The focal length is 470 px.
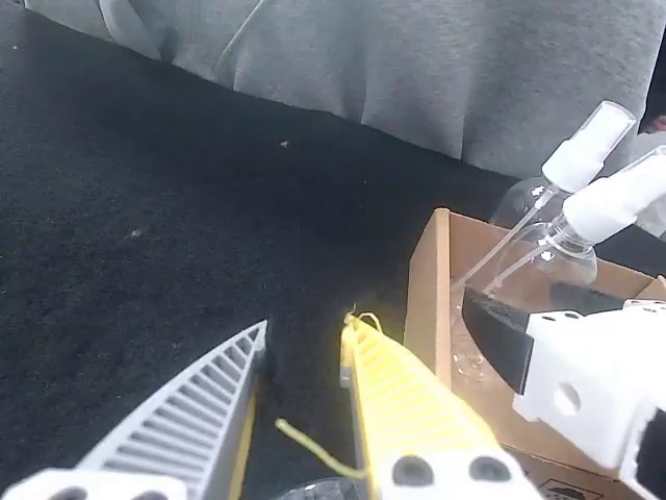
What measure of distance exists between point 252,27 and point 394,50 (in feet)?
0.431

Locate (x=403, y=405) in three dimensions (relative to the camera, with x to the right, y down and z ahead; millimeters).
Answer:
(17, 34, 100)

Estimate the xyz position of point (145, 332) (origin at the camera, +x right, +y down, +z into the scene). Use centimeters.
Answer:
(-9.4, 4.7, 25.1)

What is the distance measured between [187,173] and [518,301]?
0.832 feet

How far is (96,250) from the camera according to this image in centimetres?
28.6

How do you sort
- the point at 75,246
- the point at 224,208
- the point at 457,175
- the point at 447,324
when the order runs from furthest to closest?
the point at 457,175
the point at 224,208
the point at 75,246
the point at 447,324

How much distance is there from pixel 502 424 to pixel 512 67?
0.278 m

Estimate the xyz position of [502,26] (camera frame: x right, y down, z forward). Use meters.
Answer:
(0.139, -0.167, 0.364)

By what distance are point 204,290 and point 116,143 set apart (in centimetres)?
16.5

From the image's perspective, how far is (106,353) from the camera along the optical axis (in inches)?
9.33

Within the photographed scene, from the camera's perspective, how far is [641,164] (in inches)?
6.88

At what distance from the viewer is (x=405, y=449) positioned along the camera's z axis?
86 millimetres

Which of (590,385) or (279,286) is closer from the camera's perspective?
(590,385)

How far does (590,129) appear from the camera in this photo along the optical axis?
0.217 m

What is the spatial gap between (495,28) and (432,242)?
197 mm

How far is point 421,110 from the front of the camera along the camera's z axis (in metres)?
0.436

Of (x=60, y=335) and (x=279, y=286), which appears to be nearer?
(x=60, y=335)

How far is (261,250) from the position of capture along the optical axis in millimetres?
321

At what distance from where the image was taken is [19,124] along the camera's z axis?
35.8cm

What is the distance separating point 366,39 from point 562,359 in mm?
333

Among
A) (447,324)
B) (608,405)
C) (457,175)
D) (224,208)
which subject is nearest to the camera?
(608,405)

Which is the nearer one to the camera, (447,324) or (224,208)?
(447,324)

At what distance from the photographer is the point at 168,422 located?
91 mm
